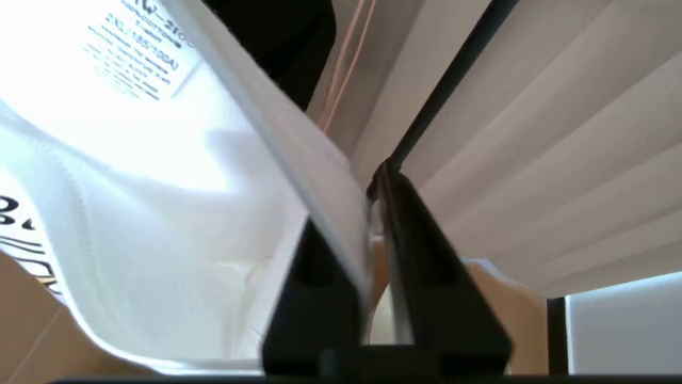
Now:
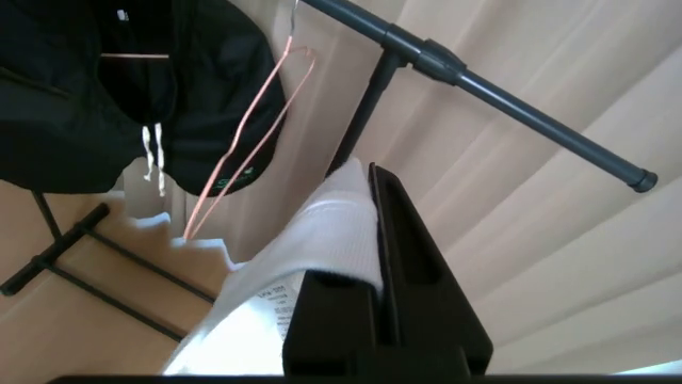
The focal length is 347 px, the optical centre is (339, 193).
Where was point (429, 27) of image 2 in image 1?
out of view
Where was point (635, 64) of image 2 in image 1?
out of view
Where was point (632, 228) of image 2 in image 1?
out of view
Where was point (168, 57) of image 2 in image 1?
out of view
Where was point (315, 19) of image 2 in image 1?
out of view
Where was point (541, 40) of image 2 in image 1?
out of view
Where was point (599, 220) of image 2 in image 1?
out of view
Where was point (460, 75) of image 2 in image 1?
out of view
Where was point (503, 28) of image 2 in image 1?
out of view
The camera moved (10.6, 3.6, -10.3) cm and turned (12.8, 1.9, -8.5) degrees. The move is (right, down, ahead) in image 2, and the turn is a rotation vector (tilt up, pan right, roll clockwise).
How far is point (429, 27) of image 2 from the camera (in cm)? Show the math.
Match in image 1: out of view, so can't triangulate
Estimated depth ~ 58.6 cm
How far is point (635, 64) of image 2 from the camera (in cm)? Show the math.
Match in image 1: out of view, so can't triangulate
Estimated depth ~ 50.8 cm
